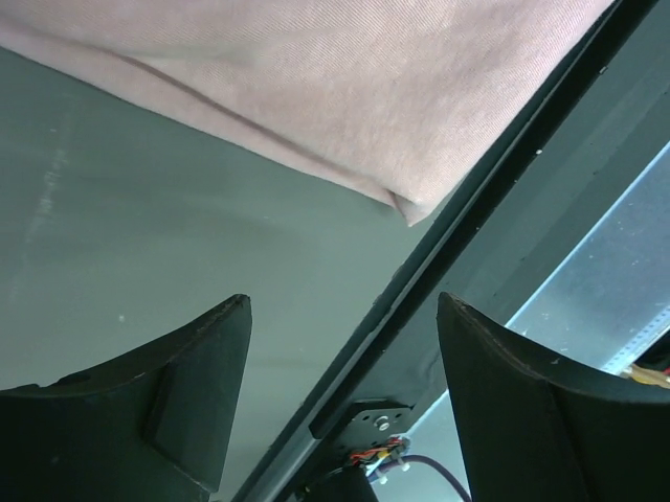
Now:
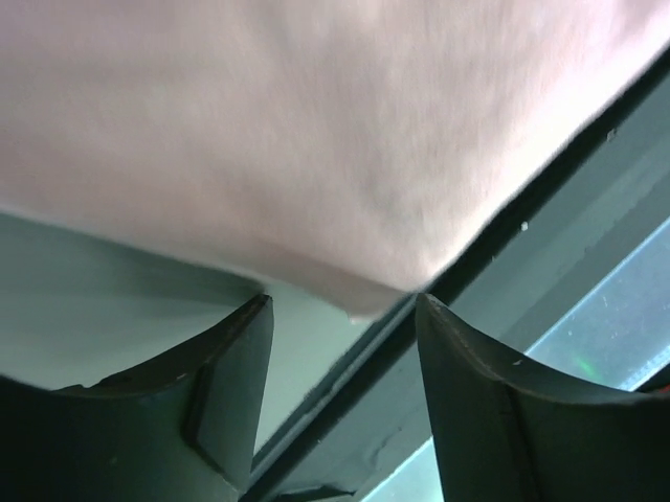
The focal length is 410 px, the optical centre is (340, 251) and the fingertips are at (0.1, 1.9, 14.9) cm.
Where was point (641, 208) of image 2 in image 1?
[639, 133]
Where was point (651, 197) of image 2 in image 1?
[646, 122]
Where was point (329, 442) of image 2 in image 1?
[390, 356]
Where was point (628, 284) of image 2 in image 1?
[640, 208]
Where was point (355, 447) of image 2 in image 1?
[411, 361]
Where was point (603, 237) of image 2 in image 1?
[609, 161]
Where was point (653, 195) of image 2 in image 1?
[648, 120]
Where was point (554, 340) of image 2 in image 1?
[576, 263]
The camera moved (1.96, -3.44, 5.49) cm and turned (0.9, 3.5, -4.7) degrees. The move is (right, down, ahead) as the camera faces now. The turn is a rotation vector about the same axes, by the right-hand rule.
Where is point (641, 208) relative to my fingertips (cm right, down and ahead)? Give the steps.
Same point in image 1: (639, 133)
Lens distortion: small
With the camera's turn undone = (639, 133) rotated by (-0.9, -3.5, 4.7) degrees = (609, 167)
Disparity in y = 167 - 208 = -41 px
Pixels from centre = 167 - 251 = -84 px
Depth = (focal length * move down - pixels from centre * move ahead) / disparity = (410 * (-3.44) - (-84) * 5.49) / (-41) = (-1410.4 - (-461.16)) / (-41) = -949.24 / (-41) = 23.2 cm
Right of the camera ≈ 17.3 cm
Down from the camera ≈ -2.5 cm
Offset = (right, down, depth) - fingertips = (17.3, -2.5, 23.2) - (0.1, 1.9, 14.9) = (17.2, -4.4, 8.3) cm
Between the fingers? no
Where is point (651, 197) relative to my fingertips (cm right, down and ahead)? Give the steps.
Same point in image 1: (646, 122)
Lens distortion: small
With the camera's turn undone = (646, 122) rotated by (-0.9, -3.5, 4.7) degrees = (616, 158)
Disparity in y = 158 - 197 = -39 px
Pixels from centre = 158 - 251 = -93 px
Depth = (focal length * move down - pixels from centre * move ahead) / disparity = (410 * (-3.44) - (-93) * 5.49) / (-39) = (-1410.4 - (-510.57)) / (-39) = -899.83 / (-39) = 23.1 cm
Right of the camera ≈ 17.8 cm
Down from the camera ≈ -3.1 cm
Offset = (right, down, depth) - fingertips = (17.8, -3.1, 23.1) - (0.1, 1.9, 14.9) = (17.7, -5.0, 8.2) cm
Between the fingers? no
